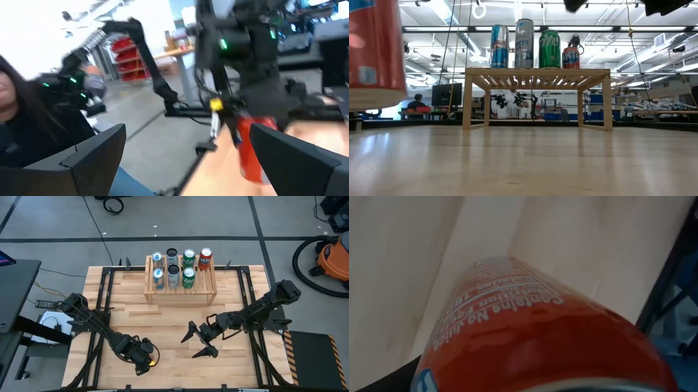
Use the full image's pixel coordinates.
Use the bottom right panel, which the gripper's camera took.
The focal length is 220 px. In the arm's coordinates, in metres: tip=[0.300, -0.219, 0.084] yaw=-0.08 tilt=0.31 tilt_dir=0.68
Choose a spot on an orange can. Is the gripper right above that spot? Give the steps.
Orange can: at (536, 347)
Spot straight below the gripper: (517, 360)
Gap right in the image ≈ -0.014 m, ignoring height (the point only appears right of the landing spot because of the viewpoint)
Gap up in the image ≈ 0.022 m
Image right, in the arm's axes = (cos(yaw), sin(yaw)) = (cos(-0.08), sin(-0.08)) = (0.997, -0.080)
Image up, in the arm's axes = (-sin(yaw), cos(yaw)) = (0.080, 0.997)
Move = gap right × image right + gap up × image up = -0.014 × (0.997, -0.080) + 0.022 × (0.080, 0.997) = (-0.012, 0.023) m
New position = tip + move = (0.300, -0.219) + (-0.012, 0.023) = (0.288, -0.196) m
Distance to move = √((-0.012)² + 0.023²) = 0.026 m
Lined up (within 0.02 m)? 0.026 ≥ 0.02, so no
